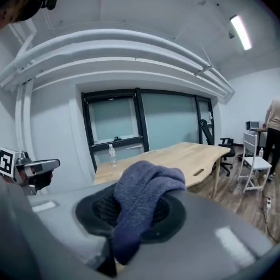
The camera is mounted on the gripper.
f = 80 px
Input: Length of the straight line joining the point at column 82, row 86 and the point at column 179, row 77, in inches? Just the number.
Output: 68.0
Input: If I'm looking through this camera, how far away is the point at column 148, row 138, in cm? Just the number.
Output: 155.6
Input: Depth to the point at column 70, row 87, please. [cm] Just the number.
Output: 73.6
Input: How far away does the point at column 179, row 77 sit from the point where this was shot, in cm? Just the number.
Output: 135.1
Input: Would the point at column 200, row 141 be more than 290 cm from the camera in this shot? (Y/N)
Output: N.
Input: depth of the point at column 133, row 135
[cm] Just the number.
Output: 146.3
